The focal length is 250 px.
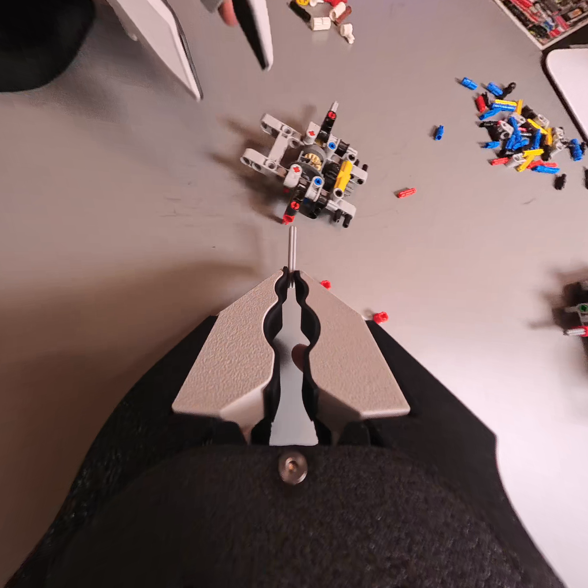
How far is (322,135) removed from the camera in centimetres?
17.5

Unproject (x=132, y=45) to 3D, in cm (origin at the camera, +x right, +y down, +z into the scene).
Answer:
(-12.8, -19.7, 19.6)

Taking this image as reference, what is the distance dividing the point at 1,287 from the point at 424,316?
0.268m

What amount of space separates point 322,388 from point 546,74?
427mm

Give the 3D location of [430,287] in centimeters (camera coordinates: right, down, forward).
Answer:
(10.3, -0.5, 18.7)

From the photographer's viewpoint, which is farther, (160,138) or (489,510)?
(160,138)

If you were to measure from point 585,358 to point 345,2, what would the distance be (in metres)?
0.383

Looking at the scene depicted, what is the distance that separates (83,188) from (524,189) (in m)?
0.356

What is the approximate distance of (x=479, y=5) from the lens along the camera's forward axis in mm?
279

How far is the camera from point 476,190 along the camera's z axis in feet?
0.707

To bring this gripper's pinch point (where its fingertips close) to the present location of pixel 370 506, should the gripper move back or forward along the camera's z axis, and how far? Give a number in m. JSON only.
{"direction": "back", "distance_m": 0.108}

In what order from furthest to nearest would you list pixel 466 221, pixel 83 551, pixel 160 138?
1. pixel 466 221
2. pixel 160 138
3. pixel 83 551

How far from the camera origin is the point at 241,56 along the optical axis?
0.690ft

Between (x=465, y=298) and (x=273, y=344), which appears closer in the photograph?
(x=273, y=344)

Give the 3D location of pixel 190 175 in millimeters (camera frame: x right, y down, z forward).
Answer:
(-74, -86, 178)

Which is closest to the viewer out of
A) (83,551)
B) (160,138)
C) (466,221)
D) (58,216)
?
(83,551)

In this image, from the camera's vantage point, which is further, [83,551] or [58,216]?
[58,216]

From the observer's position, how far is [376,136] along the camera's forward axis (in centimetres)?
21.3

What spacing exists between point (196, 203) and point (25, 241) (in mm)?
103

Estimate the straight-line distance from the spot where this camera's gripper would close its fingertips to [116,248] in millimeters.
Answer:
115

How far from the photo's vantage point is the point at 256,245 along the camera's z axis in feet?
0.569

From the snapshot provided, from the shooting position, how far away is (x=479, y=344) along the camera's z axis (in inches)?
7.16

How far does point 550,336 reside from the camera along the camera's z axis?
7.58 inches

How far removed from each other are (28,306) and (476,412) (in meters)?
0.290

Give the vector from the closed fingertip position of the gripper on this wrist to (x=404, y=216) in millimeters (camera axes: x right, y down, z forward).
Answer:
(89, -47, 45)

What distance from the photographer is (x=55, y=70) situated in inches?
6.92

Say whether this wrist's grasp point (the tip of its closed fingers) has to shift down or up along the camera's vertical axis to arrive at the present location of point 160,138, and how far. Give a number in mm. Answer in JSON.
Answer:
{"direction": "up", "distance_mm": 99}
